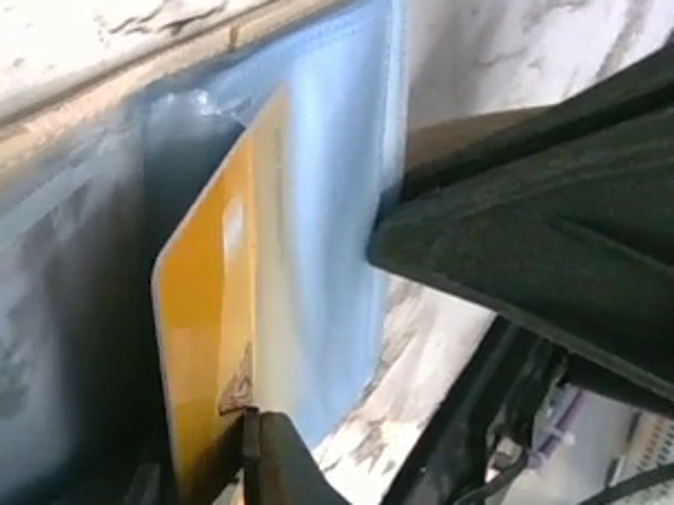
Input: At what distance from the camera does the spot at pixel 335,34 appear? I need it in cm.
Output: 15.5
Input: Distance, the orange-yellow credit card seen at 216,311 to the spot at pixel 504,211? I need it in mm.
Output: 72
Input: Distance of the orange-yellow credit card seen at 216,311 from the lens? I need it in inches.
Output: 4.8
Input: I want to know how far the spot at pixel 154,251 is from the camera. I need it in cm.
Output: 13.4
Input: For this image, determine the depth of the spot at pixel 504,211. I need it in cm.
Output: 17.2
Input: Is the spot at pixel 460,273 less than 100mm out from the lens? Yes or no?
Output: No
